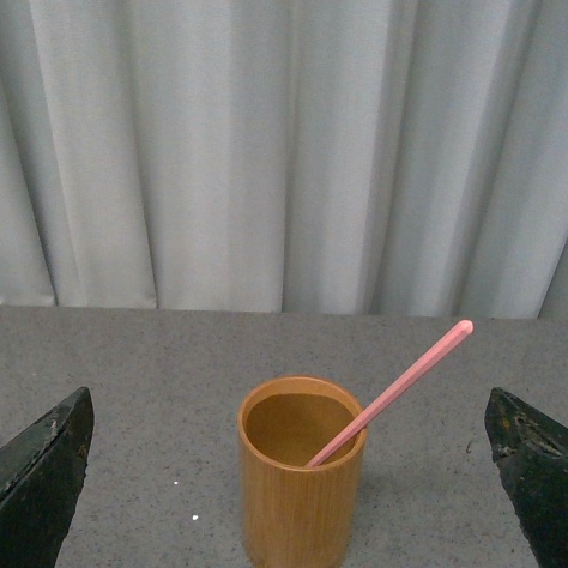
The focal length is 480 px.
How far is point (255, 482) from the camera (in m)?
0.296
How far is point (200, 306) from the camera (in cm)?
65.9
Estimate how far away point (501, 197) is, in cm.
59.7
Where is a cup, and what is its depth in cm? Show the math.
Pixel: (297, 506)
Edge pixels: (242, 475), (358, 475)
Size in the image = 358 − 242 = 116 px
Real size ≈ 7.2 cm
Depth = focal length × real size / size in the image = 480 × 7.2 / 116 = 29.8 cm
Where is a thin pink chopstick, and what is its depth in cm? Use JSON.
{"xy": [463, 328], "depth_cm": 24.5}
